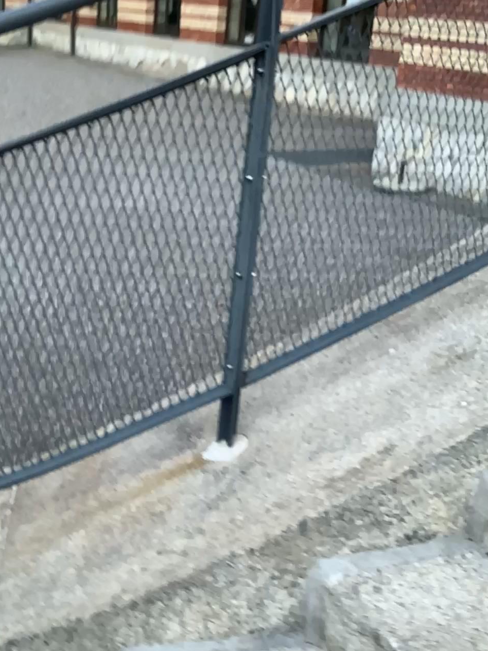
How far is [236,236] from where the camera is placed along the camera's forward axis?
1554mm

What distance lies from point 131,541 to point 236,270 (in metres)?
0.54

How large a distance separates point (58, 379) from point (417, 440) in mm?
694

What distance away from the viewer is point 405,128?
1.60 metres

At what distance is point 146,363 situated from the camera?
1.64m

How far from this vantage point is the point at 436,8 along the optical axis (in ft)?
5.04

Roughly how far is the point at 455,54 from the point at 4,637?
4.43 ft

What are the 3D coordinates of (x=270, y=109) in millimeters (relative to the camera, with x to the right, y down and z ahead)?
(48, -392, 1495)

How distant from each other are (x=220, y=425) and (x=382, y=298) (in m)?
0.44

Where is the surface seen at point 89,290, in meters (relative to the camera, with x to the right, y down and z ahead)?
(-0.29, -0.07, 1.56)

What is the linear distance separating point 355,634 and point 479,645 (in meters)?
0.20

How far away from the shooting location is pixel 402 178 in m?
1.63

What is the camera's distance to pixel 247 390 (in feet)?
6.02

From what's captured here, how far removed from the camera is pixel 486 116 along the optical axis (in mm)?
1662

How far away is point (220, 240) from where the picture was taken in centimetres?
156

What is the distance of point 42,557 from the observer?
5.10 ft

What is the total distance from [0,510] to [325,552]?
27.6 inches

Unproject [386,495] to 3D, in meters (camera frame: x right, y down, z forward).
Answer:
(0.26, 0.31, 1.51)
